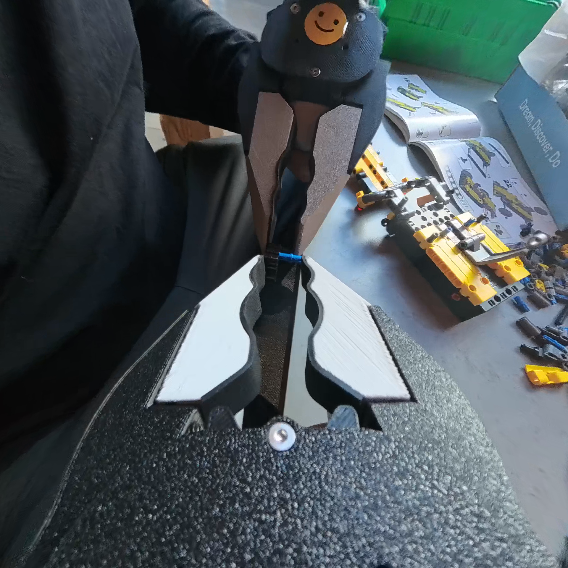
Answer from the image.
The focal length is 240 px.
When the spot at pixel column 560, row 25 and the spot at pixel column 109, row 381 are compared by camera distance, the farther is the spot at pixel column 560, row 25.
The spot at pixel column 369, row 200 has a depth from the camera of 22.9 cm.
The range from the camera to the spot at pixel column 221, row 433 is 5.2 cm.
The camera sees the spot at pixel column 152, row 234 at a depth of 20.8 cm.
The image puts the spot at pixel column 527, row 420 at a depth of 17.4 cm.
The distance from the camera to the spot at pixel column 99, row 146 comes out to 16.9 cm.
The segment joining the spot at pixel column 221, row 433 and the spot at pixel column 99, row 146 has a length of 21.1 cm.
